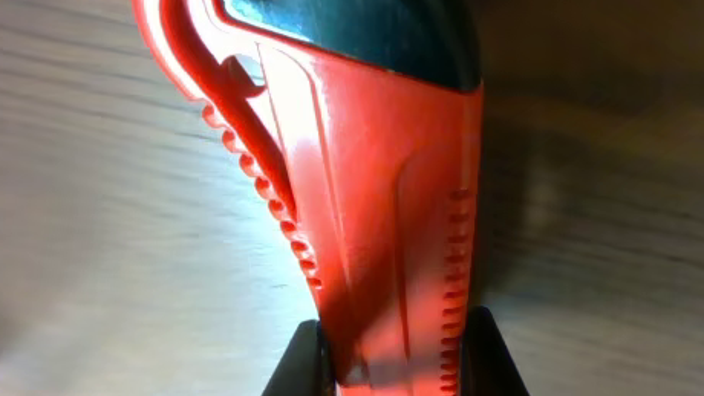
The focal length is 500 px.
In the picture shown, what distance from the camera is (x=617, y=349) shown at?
9.8cm

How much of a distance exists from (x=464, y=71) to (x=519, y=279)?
5.7 centimetres

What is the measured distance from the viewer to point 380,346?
79 millimetres

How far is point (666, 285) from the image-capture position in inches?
3.36

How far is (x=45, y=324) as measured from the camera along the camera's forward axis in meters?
0.175

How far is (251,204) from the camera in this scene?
0.354ft

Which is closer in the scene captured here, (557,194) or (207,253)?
(557,194)

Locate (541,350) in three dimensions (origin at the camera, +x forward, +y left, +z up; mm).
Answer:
(106, -41, -33)

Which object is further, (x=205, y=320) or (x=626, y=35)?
(x=205, y=320)

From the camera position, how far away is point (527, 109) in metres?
0.075

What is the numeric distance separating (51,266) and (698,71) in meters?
0.165

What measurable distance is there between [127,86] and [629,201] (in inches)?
3.75

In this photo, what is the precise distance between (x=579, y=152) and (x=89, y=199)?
11.2 centimetres

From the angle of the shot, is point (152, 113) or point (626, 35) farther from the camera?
point (152, 113)

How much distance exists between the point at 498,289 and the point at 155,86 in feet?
0.258

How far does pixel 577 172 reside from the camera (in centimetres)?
7.9

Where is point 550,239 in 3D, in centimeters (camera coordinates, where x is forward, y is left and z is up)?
(8.8, -3.6, -0.7)

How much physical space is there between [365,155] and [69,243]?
0.115m

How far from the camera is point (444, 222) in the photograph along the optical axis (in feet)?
0.207

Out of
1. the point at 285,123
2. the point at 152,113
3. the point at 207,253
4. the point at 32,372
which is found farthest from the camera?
the point at 32,372

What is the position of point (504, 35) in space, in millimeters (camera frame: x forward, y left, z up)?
(70, -22, 24)

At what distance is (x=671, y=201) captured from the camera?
7.6 centimetres

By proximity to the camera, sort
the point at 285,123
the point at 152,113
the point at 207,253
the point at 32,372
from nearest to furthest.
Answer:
the point at 285,123
the point at 152,113
the point at 207,253
the point at 32,372
